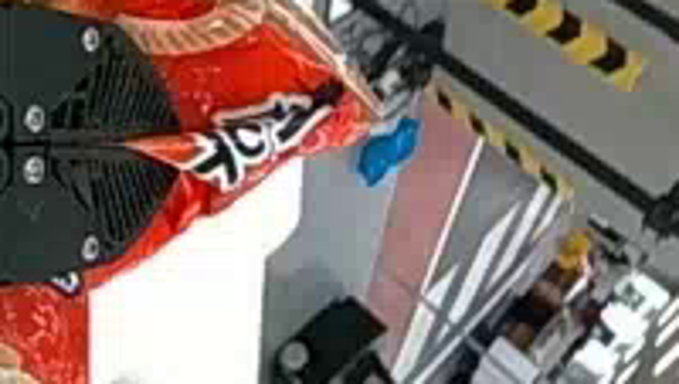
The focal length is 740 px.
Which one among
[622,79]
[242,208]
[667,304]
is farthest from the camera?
[667,304]

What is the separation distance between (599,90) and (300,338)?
86.86 inches

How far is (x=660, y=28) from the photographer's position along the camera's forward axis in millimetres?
2189

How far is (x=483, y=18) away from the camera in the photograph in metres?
2.704

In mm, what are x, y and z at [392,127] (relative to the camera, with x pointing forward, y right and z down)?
(3086, 228, -275)

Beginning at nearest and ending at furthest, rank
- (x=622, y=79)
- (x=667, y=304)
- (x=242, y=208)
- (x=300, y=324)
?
(x=242, y=208)
(x=622, y=79)
(x=300, y=324)
(x=667, y=304)

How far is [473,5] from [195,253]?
2.064 meters

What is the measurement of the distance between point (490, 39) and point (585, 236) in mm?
8309

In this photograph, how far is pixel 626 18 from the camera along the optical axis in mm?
2511

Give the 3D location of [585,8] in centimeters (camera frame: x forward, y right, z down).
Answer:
(252.1, 88.1, -65.6)

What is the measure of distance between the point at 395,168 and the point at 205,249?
261.8cm

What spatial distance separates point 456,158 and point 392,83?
1.690 m

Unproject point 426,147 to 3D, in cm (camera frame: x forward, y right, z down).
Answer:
(385.1, 46.3, -23.6)

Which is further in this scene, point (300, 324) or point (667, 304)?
point (667, 304)

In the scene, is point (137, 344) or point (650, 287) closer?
point (137, 344)

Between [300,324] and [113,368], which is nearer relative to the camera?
[113,368]

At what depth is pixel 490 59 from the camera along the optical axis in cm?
277.7

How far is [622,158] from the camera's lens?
2.570 meters

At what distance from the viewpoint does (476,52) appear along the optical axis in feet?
9.218

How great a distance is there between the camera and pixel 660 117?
2384 millimetres

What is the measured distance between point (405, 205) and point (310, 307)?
0.802m

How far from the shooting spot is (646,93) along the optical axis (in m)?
2.372

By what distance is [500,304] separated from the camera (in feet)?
35.605
